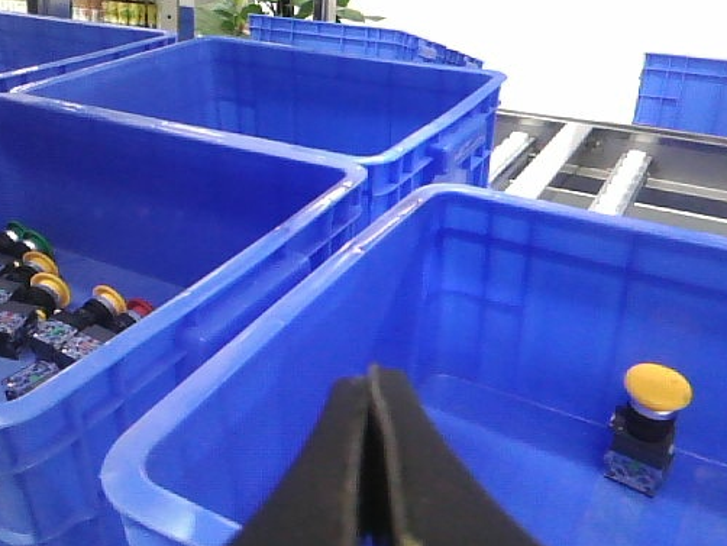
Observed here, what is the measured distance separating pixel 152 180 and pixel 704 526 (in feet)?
1.573

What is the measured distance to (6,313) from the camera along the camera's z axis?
59.3 cm

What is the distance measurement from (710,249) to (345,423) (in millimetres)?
391

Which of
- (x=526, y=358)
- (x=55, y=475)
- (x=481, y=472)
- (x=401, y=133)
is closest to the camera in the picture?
(x=55, y=475)

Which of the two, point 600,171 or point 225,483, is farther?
point 600,171

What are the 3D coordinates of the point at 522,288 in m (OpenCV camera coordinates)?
(0.110, 0.011, 0.499)

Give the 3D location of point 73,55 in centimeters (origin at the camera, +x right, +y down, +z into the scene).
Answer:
(-42.5, -31.8, 103.1)

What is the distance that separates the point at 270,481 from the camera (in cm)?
37.6

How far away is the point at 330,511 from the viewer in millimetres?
77

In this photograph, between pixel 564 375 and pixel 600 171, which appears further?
pixel 600 171

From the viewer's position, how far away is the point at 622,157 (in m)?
1.058

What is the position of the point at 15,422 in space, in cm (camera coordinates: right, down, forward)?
(-13.9, 5.9, 29.0)

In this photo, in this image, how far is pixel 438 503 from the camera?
0.078 metres

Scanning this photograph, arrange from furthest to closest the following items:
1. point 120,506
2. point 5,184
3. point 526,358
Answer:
point 5,184
point 526,358
point 120,506

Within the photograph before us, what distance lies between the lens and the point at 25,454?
0.995 ft

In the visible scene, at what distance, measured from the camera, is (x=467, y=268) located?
513 mm

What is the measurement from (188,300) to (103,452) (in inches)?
3.24

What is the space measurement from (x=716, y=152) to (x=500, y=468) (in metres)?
0.726

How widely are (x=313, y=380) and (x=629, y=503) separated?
0.730 feet

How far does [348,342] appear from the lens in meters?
0.425

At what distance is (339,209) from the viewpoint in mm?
492

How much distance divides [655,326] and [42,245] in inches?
21.66

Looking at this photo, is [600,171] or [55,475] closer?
[55,475]
